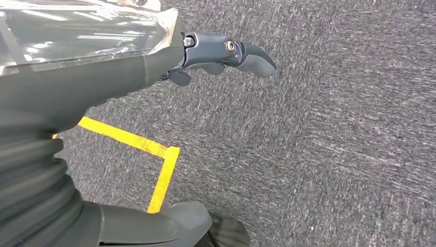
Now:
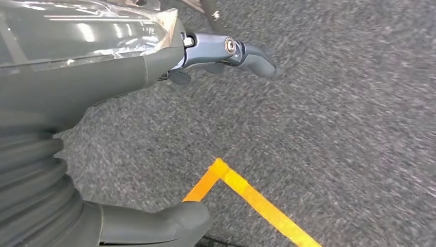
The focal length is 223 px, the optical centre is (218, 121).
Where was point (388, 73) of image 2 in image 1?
out of view
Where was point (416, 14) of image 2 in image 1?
out of view
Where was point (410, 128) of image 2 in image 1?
out of view
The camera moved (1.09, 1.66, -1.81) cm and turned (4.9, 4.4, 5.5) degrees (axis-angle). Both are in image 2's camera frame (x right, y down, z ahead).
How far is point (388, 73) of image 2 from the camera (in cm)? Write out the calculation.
In image 1: out of view, so can't triangulate
Depth by eye ≈ 55.3 cm
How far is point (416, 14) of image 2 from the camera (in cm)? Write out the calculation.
In image 1: out of view, so can't triangulate
Depth by eye ≈ 57.2 cm
